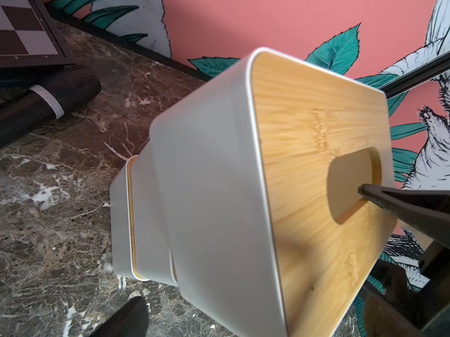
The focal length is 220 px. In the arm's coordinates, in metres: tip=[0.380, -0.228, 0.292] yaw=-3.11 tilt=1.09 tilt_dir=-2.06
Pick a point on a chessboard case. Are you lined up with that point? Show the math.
Chessboard case: pixel (5, 47)
Where the gripper would land, going straight down: (103, 293)
Offset right in the picture ≈ -0.157 m
Offset up in the picture ≈ 0.235 m
Picture right, in the arm's axes = (cos(yaw), sin(yaw)) = (cos(-3.11), sin(-3.11)) = (-1.000, -0.032)
Picture up, in the arm's axes = (-sin(yaw), cos(yaw)) = (0.032, -1.000)
Move = offset right · picture right + offset up · picture up = -0.157 · (-1.000, -0.032) + 0.235 · (0.032, -1.000) = (0.165, -0.230) m
New position = tip + move = (0.380, -0.228) + (0.165, -0.230) = (0.545, -0.458) m
Length of the move = √(0.165² + (-0.230)²) = 0.283 m
Lined up (within 0.02 m)? 0.283 ≥ 0.02, so no
